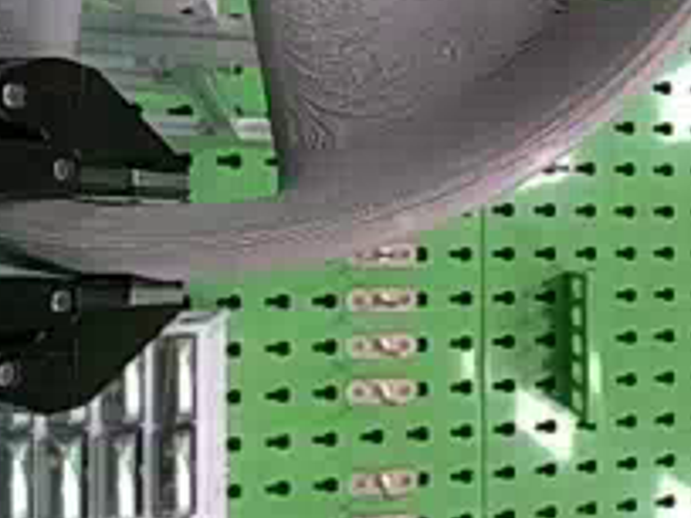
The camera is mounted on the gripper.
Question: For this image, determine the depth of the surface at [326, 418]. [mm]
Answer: 809 mm

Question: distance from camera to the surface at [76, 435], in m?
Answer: 0.65 m

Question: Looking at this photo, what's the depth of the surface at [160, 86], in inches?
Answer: 22 in

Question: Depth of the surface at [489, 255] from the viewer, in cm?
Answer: 82 cm

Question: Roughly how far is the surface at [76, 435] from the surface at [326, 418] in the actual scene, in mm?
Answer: 257 mm

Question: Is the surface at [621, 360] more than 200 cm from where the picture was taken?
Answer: nope

